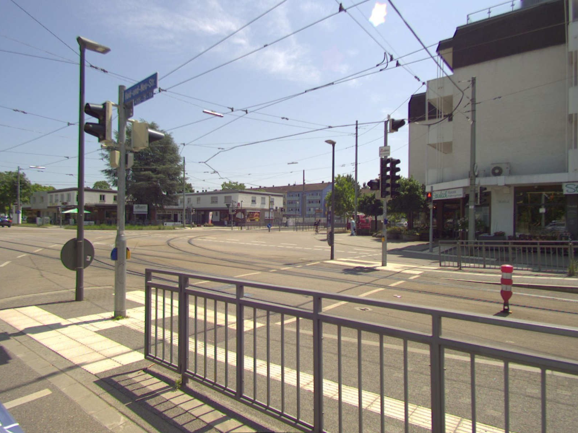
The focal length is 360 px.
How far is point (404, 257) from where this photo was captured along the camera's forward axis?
51.0ft

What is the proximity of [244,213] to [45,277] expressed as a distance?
63.0 meters

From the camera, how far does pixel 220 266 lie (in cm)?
1112

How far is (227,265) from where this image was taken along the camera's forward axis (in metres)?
11.3

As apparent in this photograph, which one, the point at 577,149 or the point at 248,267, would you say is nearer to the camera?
the point at 248,267

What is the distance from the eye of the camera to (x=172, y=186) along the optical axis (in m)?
61.6

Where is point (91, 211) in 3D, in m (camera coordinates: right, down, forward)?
(-35.17, -0.78, 62.00)

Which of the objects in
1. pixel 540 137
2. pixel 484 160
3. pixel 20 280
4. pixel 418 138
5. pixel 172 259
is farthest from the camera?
pixel 418 138

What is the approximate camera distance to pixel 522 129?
63.5ft

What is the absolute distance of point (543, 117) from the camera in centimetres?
1885

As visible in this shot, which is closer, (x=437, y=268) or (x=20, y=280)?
(x=20, y=280)

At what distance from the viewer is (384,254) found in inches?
657

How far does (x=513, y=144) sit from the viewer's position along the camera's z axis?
19581mm

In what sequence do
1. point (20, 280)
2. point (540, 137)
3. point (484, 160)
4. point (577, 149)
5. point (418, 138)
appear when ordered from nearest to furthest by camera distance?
point (20, 280) < point (577, 149) < point (540, 137) < point (484, 160) < point (418, 138)

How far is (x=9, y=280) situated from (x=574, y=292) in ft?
40.6

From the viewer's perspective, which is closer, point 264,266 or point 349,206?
point 264,266

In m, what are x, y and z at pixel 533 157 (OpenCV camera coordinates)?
(12.37, -2.90, 19.11)

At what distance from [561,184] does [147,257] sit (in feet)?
64.0

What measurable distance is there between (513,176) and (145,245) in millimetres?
18885

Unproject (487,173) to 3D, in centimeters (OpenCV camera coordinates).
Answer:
(1075, -229, 2025)

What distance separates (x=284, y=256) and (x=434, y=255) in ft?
24.0

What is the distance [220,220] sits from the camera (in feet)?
248

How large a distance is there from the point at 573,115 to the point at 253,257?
1533cm
